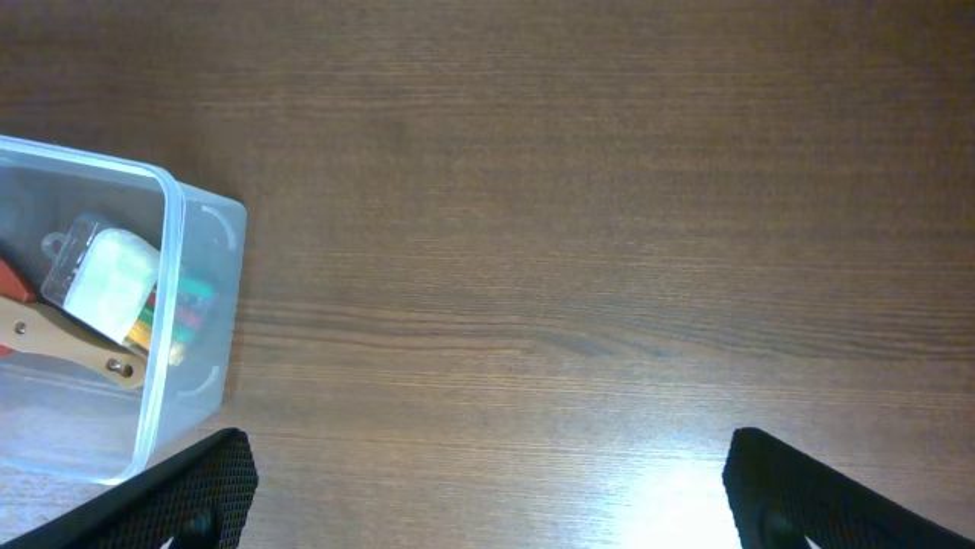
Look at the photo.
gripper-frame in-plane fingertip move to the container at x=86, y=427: 313 millimeters to the left / 199 millimeters down
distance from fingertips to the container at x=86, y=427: 434 millimeters
